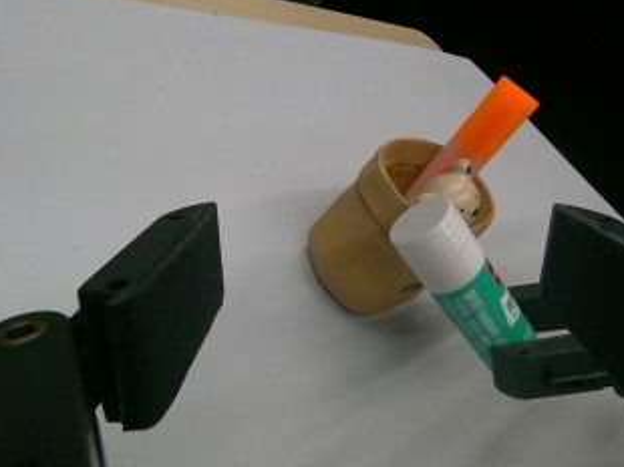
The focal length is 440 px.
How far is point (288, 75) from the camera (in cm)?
38.0
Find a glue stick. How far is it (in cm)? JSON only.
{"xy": [435, 242], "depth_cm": 15.1}
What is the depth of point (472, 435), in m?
0.234
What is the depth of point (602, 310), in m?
0.085
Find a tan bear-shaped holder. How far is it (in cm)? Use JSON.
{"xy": [365, 274], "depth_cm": 22.6}
